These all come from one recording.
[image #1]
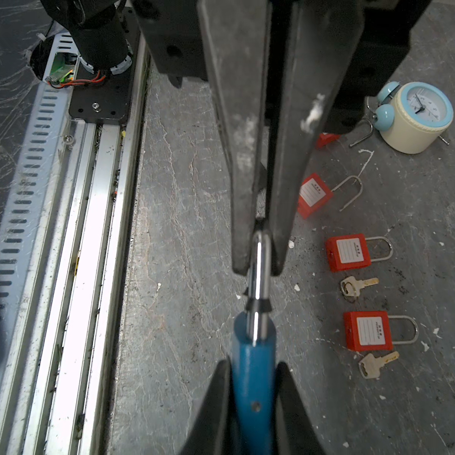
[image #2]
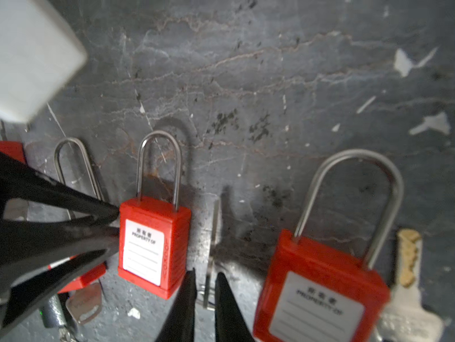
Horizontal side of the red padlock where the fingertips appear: right
